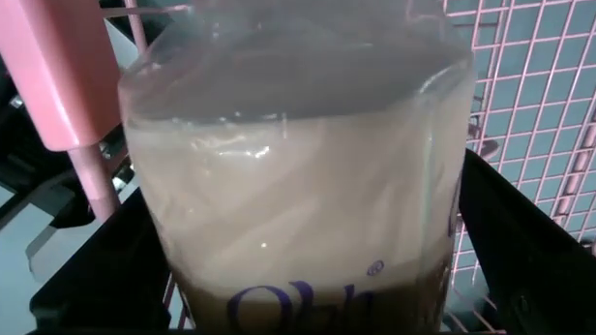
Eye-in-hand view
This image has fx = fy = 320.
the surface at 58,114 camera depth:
2.9 in
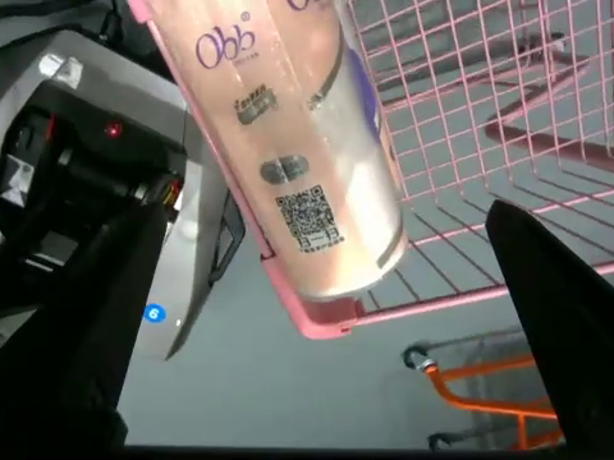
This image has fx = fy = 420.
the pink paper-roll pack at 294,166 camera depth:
8.4 in
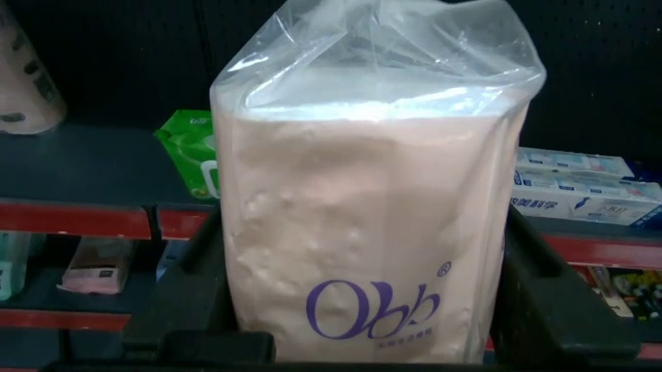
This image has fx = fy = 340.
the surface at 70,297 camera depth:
28.8 in
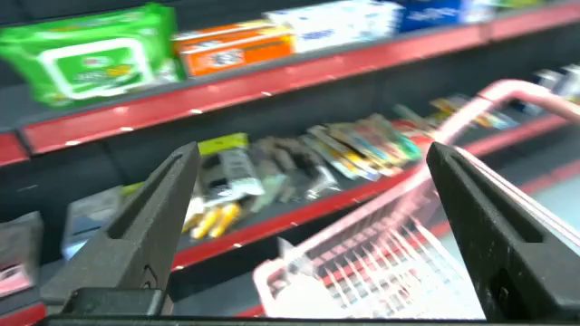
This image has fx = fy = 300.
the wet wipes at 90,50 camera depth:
15.5 in
